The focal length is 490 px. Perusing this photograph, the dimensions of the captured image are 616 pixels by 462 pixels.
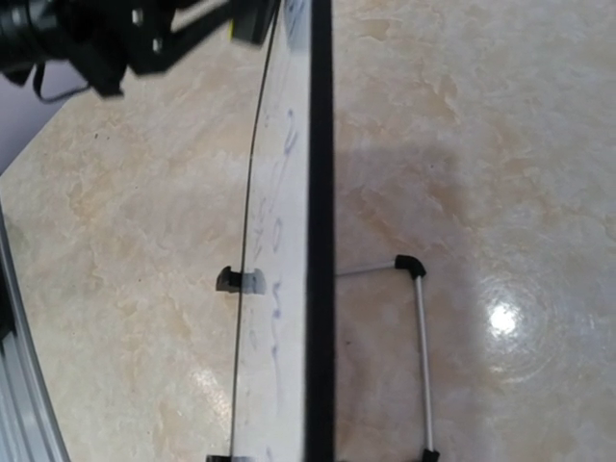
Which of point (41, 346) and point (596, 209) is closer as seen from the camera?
point (596, 209)

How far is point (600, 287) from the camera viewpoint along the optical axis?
30.0 centimetres

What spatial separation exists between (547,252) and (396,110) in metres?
0.181

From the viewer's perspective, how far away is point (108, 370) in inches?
17.90

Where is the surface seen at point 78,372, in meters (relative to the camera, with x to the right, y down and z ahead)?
(-0.233, 0.145, 0.471)

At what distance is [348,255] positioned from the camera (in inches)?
15.38

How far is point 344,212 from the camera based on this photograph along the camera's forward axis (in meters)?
0.407

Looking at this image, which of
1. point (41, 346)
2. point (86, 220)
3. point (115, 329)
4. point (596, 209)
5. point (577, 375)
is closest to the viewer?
point (577, 375)

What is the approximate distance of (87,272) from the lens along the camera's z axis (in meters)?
0.518

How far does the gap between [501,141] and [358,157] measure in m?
0.121

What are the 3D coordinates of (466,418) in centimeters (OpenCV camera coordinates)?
(10.9, 12.5, 30.8)

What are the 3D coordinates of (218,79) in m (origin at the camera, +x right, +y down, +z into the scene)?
(-0.097, -0.173, 0.542)

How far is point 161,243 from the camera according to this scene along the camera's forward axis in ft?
1.587

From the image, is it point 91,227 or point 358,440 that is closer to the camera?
point 358,440

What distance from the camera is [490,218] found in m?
0.351

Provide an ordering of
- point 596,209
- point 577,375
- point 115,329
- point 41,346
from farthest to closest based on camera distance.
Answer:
point 41,346
point 115,329
point 596,209
point 577,375

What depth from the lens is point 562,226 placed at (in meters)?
0.326

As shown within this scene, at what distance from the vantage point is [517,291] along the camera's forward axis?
324 millimetres

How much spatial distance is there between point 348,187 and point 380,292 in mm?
97

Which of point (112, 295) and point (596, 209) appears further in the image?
point (112, 295)

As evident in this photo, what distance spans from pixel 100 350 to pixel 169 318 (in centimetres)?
9.3

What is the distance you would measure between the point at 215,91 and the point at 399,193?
0.261 metres

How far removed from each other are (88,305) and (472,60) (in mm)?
454
